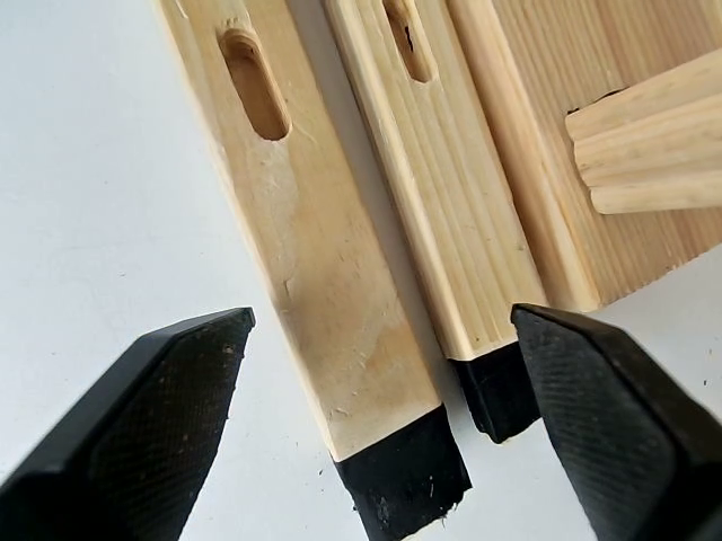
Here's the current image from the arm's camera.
Query: How far back from the lens is the outer leg at (299, 248)? Roughly is fine.
Result: 0.10 m
Query: Give me the depth of the inner leg at (451, 224). Roughly is fine.
Result: 0.11 m
Query: Check if the spot at pixel (504, 174) is closer to camera than the spot at pixel (269, 491).
Result: no
Query: Please compare the spot at pixel (442, 440) and the spot at pixel (681, 30) and say which is nearer to the camera.
Result: the spot at pixel (442, 440)
Query: How distant is the spot at pixel (413, 357) from the spot at pixel (304, 324)? Roughly is fine.
Result: 0.04 m
Query: Find the distance between the spot at pixel (413, 357) and the camera. Roughly is fine.
Result: 0.11 m
Query: Depth of the spot at pixel (267, 459) from the viewer? Roughly is fine.
Result: 0.11 m
Query: In this picture, how far from the camera is the spot at pixel (304, 324)? Roughly is fine.
Result: 0.10 m
